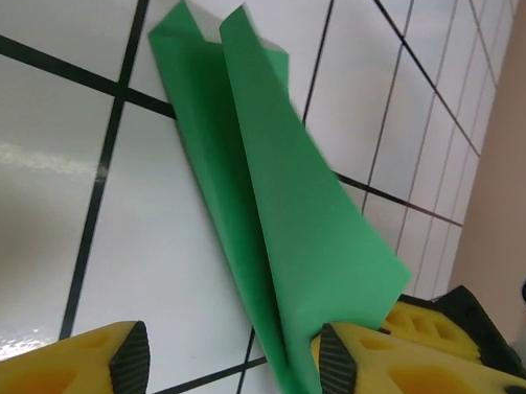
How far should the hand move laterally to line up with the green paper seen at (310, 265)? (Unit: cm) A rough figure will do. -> Right by 2 cm
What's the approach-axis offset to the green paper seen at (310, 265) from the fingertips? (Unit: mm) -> 34 mm
